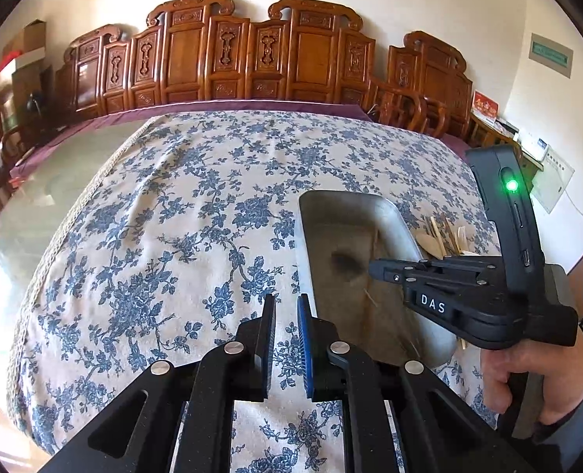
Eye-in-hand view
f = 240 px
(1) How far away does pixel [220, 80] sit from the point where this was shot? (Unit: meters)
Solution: 1.060 m
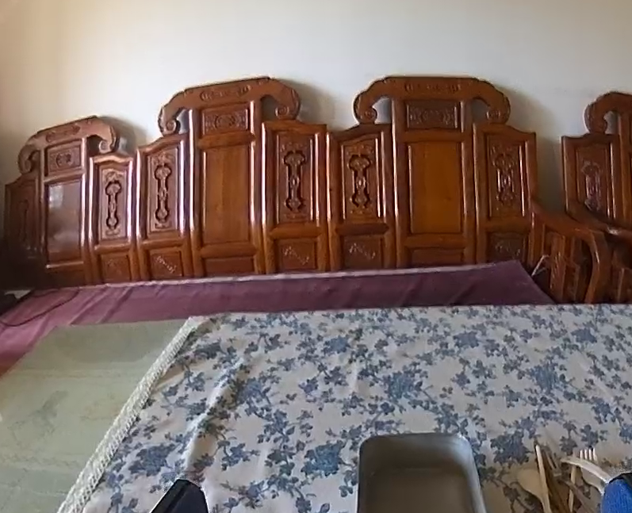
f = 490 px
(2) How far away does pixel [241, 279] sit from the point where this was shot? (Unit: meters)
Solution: 1.622 m
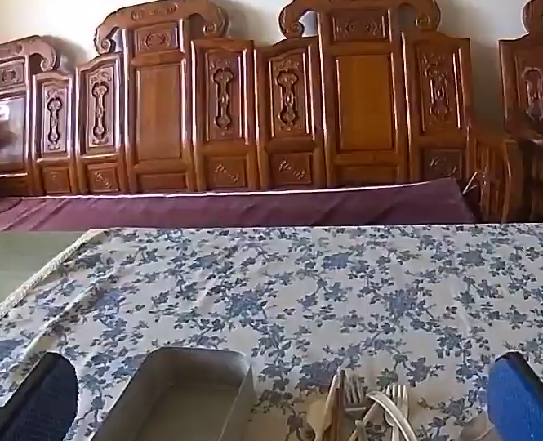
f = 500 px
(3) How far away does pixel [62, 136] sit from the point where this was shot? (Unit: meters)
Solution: 1.829 m
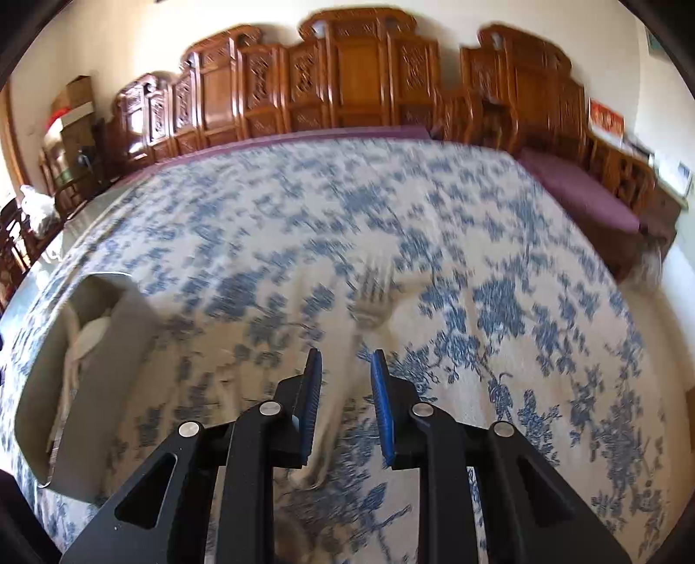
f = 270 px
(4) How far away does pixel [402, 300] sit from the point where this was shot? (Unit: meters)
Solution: 0.210 m
